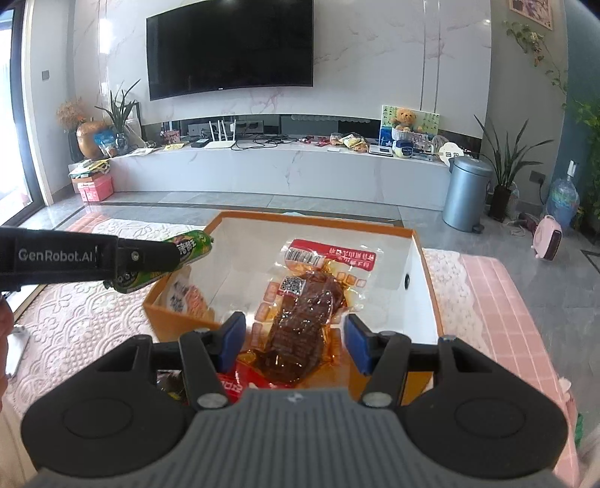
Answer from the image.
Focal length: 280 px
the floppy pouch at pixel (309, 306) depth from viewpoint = 14 cm.
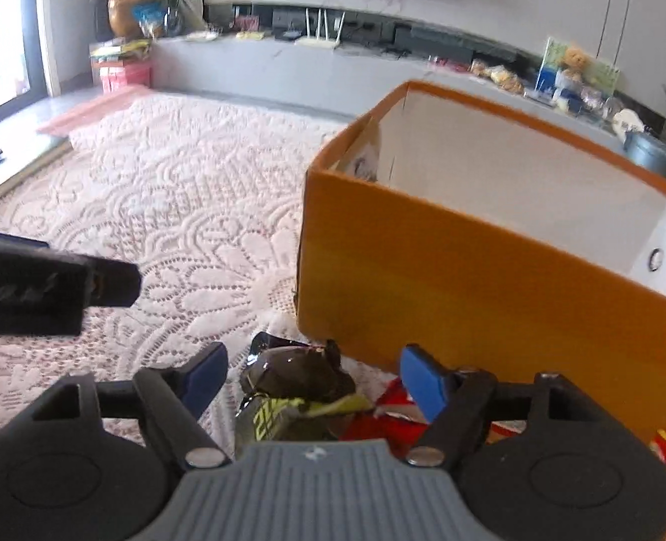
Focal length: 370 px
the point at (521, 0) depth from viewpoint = 119 cm.
